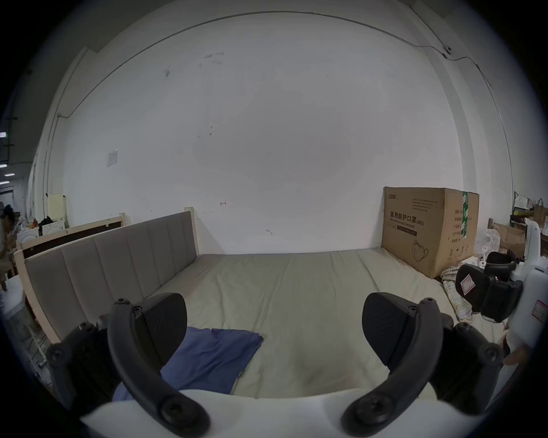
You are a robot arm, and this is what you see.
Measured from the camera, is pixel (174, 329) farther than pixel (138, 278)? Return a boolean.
False
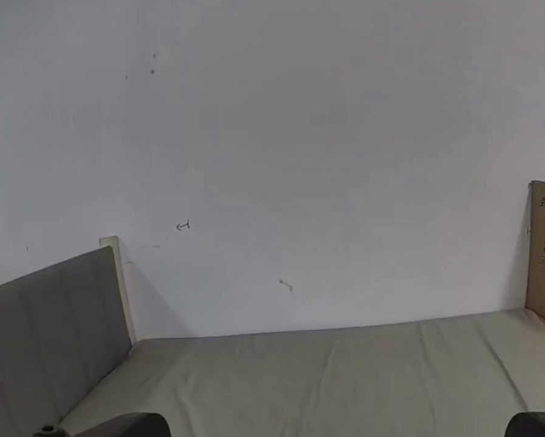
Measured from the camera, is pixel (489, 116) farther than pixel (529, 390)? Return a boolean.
True
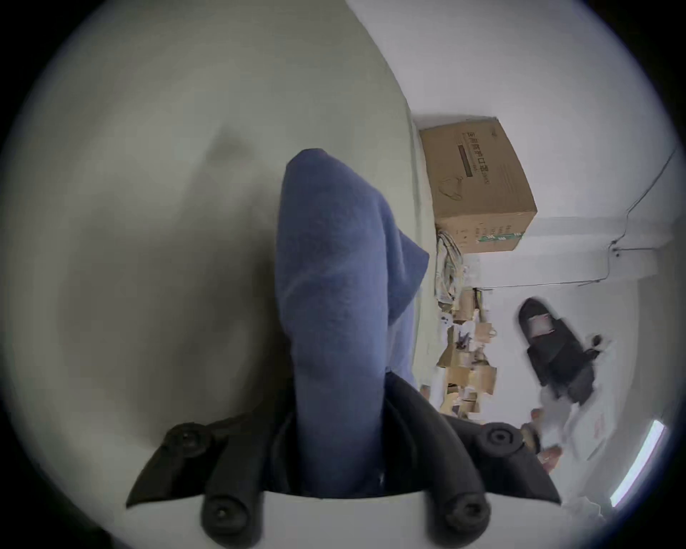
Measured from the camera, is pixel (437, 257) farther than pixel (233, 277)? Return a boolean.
True
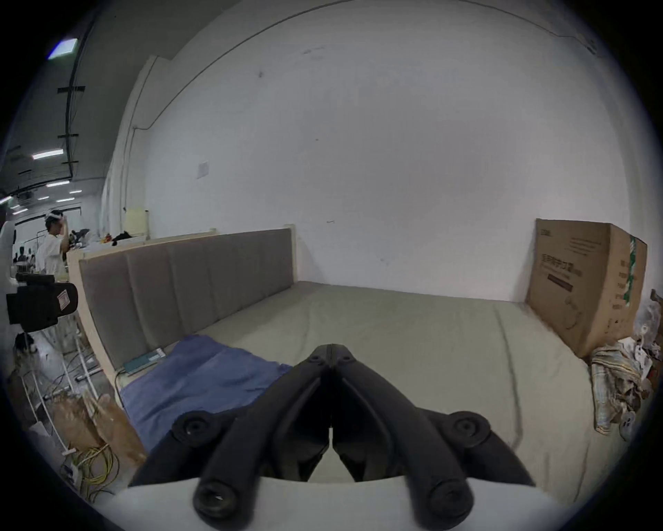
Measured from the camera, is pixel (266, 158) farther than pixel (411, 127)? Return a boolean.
True
